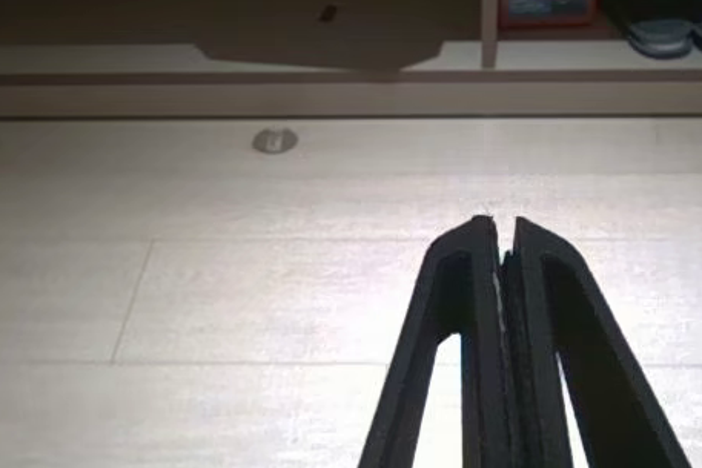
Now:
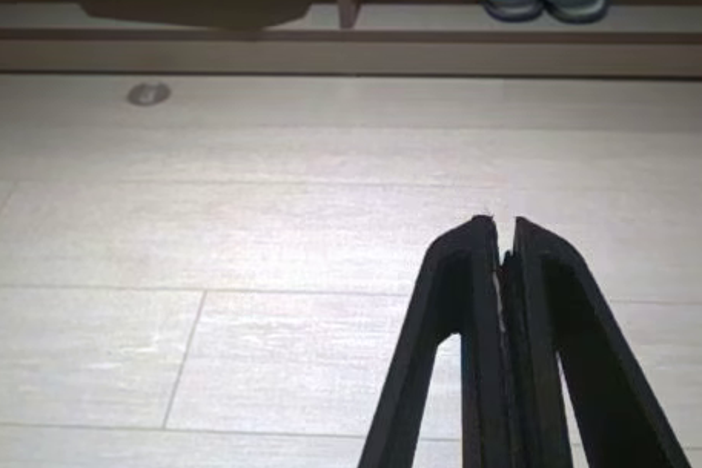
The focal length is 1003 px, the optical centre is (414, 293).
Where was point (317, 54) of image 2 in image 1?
[455, 95]
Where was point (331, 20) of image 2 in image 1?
[471, 59]
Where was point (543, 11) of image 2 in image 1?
[693, 47]
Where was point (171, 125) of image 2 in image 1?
[306, 175]
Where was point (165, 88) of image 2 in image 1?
[291, 133]
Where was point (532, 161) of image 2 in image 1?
out of view
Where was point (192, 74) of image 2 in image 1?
[319, 118]
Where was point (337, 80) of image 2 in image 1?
[474, 122]
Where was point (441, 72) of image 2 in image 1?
[585, 112]
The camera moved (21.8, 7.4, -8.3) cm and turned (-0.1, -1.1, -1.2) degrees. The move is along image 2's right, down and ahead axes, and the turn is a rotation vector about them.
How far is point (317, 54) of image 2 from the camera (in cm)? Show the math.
In image 1: (455, 95)
Lens distortion: small
Without the rotation = (455, 95) rotated by (0.1, 1.1, 1.2) degrees = (478, 94)
Parallax in x = 478 − 317 = 161 px
Pixels from centre = 478 − 414 = 64 px
Depth = (focal length × move right − pixels from centre × move ahead) / parallax = (1003 × 21.8 − 64 × (-8.3)) / 161 = (21865.4 − (-531.2)) / 161 = 22396.6 / 161 = 139.1 cm
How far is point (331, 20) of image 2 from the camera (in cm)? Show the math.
In image 1: (471, 59)
Lens distortion: small
Without the rotation = (471, 59) rotated by (0.1, 1.1, 1.2) degrees = (495, 58)
Parallax in x = 495 − 331 = 164 px
Pixels from centre = 495 − 414 = 81 px
Depth = (focal length × move right − pixels from centre × move ahead) / parallax = (1003 × 21.8 − 81 × (-8.3)) / 164 = (21865.4 − (-672.3)) / 164 = 22537.7 / 164 = 137.4 cm
